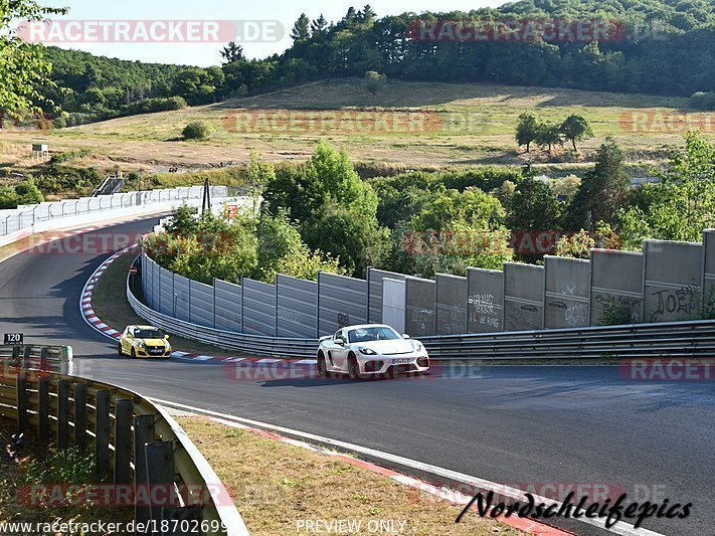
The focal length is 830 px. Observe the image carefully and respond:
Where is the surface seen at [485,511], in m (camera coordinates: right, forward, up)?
(1.20, 7.81, -2.28)

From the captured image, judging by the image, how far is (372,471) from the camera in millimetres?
9408

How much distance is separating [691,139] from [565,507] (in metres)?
31.4

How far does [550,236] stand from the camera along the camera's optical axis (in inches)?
2356

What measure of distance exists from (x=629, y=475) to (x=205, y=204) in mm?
61052

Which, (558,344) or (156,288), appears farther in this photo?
(156,288)

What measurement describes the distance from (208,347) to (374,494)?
28.9m

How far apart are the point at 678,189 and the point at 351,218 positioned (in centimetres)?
2643

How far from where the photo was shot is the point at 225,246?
46.6 metres

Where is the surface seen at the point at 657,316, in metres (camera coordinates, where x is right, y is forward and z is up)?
(6.88, 19.16, -1.11)

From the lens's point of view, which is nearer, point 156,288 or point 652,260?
point 652,260

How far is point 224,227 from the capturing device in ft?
166

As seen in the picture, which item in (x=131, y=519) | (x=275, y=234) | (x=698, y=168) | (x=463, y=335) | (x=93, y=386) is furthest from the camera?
(x=275, y=234)

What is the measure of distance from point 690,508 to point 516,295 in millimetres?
15331

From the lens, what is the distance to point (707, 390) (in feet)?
44.4

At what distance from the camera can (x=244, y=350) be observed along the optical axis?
33621mm

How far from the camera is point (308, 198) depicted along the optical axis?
7934 centimetres

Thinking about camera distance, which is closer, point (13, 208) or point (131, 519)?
point (131, 519)

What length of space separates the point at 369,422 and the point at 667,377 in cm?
619

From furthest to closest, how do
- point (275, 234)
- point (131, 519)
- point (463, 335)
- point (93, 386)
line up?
point (275, 234) → point (463, 335) → point (93, 386) → point (131, 519)

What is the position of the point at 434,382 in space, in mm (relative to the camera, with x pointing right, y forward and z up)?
(1638, 17638, -2427)

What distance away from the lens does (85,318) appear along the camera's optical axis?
4342cm

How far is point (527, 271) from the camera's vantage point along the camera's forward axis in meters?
22.5
